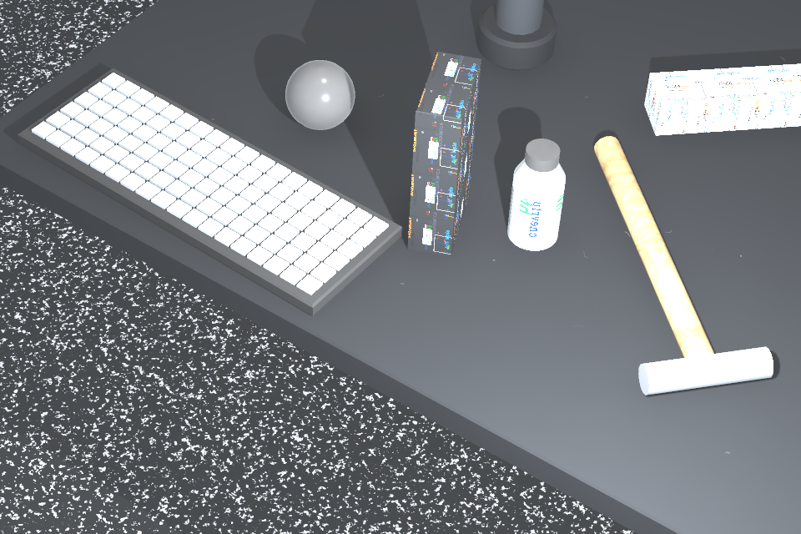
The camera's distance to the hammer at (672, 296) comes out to 1.6m.
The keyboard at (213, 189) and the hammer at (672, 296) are 0.4m apart.
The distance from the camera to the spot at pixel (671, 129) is 1.7m.
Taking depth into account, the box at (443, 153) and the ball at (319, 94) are 0.2m apart.
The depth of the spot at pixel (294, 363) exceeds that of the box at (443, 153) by 1.0m.
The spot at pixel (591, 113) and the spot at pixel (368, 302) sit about 0.3m from each other.
